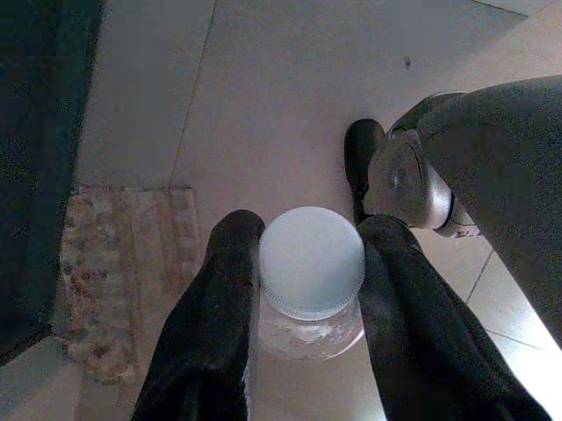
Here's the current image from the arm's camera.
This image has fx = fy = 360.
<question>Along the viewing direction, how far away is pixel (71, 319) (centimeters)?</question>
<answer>70.7 cm</answer>
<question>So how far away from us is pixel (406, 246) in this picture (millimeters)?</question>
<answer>81 mm</answer>
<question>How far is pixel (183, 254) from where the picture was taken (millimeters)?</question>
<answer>672 mm</answer>
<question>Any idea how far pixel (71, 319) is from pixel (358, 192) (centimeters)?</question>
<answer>61.0 cm</answer>
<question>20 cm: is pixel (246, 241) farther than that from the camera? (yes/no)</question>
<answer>no</answer>
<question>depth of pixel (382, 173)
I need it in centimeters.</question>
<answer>32.4 cm</answer>
